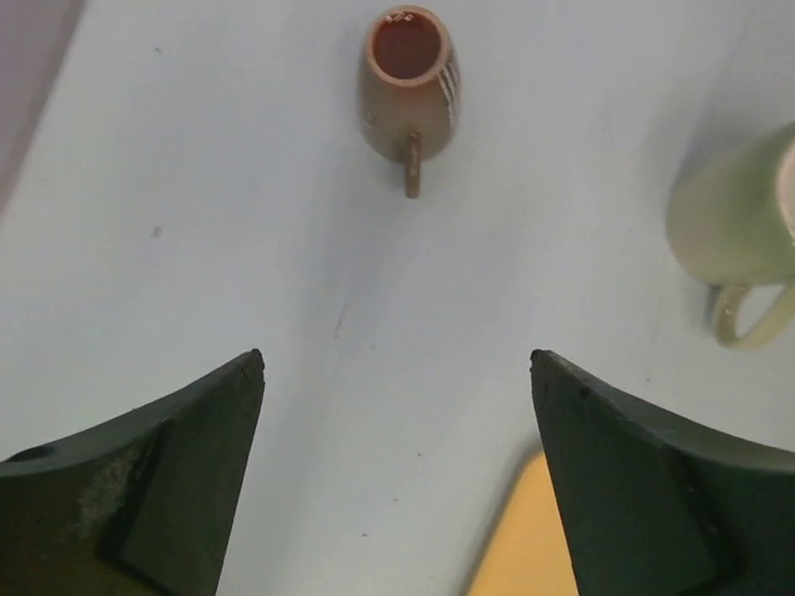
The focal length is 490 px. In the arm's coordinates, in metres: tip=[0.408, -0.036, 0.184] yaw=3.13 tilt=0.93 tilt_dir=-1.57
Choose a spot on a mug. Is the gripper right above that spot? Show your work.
Mug: pixel (410, 80)
Going straight down, the gripper lands at: (405, 341)
Offset right in the image ≈ 0.005 m
Offset up in the image ≈ 0.132 m
Image right, in the arm's axes = (cos(yaw), sin(yaw)) = (cos(3.13), sin(3.13)) = (-1.000, 0.012)
Image up, in the arm's axes = (-sin(yaw), cos(yaw)) = (-0.012, -1.000)
Move = offset right × image right + offset up × image up = 0.005 × (-1.000, 0.012) + 0.132 × (-0.012, -1.000) = (-0.007, -0.132) m
Target = tip + move = (0.408, -0.036) + (-0.007, -0.132) = (0.401, -0.168) m
Distance to move = √((-0.007)² + (-0.132)²) = 0.132 m
Lined up (within 0.02 m)? 0.132 ≥ 0.02, so no
